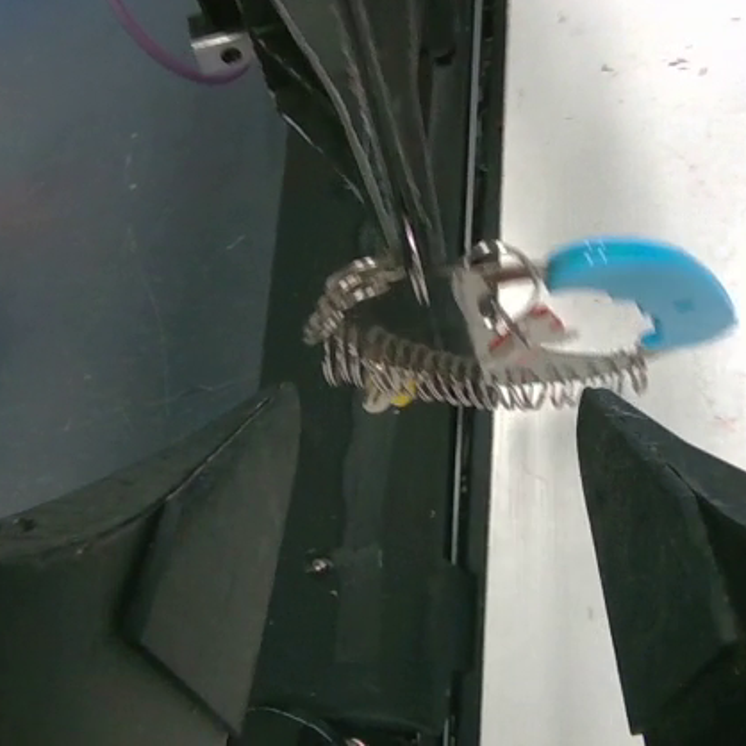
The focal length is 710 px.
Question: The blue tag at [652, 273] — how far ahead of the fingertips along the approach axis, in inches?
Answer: 1.6 in

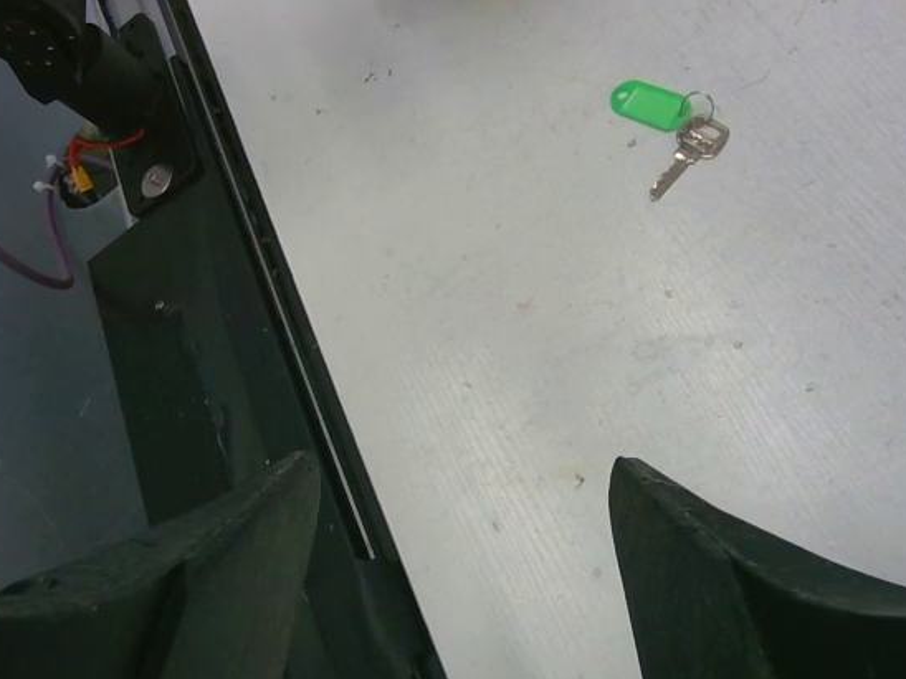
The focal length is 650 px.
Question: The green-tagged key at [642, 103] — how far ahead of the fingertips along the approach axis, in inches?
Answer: 10.9 in

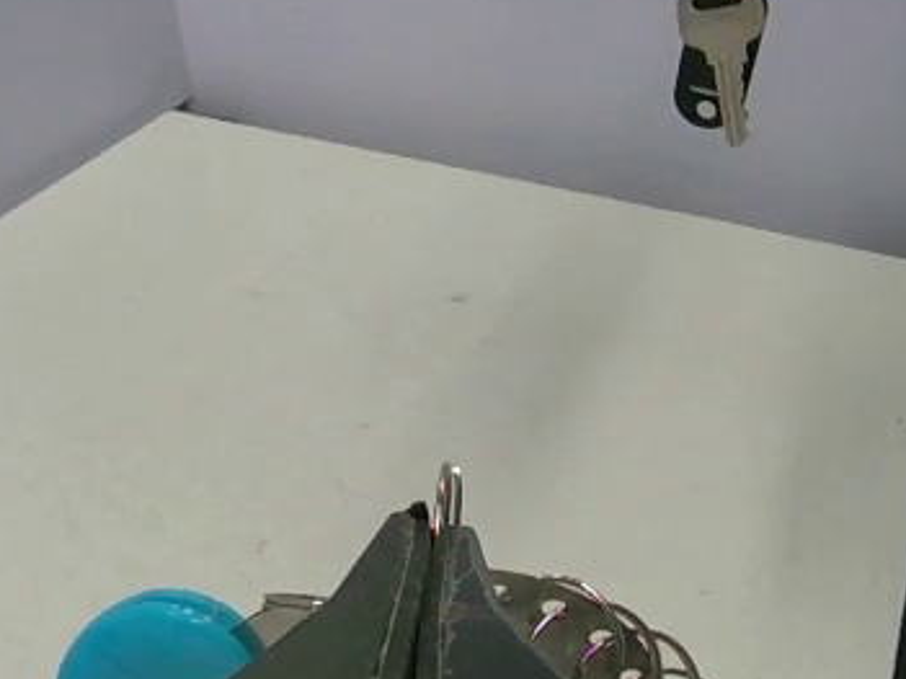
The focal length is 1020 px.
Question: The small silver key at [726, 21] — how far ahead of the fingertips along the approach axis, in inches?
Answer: 7.3 in

